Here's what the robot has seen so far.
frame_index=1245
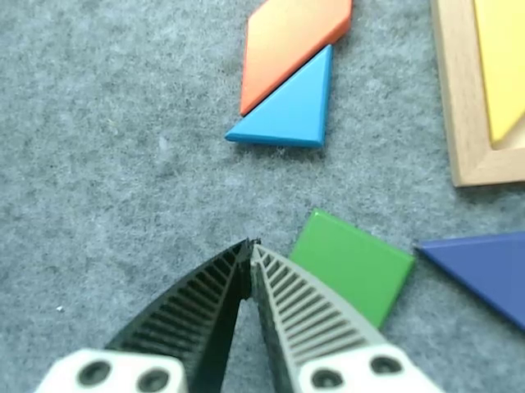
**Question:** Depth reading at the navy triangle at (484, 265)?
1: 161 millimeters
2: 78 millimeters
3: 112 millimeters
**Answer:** 3: 112 millimeters

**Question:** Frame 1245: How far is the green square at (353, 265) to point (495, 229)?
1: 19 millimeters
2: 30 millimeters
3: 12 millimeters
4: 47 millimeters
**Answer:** 4: 47 millimeters

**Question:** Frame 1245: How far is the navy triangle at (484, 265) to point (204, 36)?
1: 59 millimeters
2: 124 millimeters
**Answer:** 2: 124 millimeters

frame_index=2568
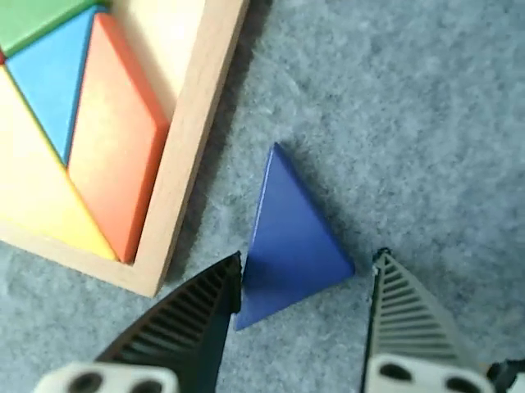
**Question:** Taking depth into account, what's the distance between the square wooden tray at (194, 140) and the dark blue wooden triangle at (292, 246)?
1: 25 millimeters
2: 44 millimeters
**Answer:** 2: 44 millimeters

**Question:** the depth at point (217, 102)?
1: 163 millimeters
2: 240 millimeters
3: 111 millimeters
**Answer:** 3: 111 millimeters

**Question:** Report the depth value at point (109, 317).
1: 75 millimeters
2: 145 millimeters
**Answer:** 2: 145 millimeters

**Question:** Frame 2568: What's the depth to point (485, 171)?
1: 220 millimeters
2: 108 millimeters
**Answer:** 2: 108 millimeters

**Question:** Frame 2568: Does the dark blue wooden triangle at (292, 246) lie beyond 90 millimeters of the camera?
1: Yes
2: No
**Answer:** 1: Yes

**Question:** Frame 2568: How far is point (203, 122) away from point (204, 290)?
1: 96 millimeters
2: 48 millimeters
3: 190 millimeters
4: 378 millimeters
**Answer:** 2: 48 millimeters

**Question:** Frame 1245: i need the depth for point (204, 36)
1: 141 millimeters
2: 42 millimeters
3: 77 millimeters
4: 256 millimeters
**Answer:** 1: 141 millimeters

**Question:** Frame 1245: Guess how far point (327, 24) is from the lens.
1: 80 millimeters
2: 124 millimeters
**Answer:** 2: 124 millimeters

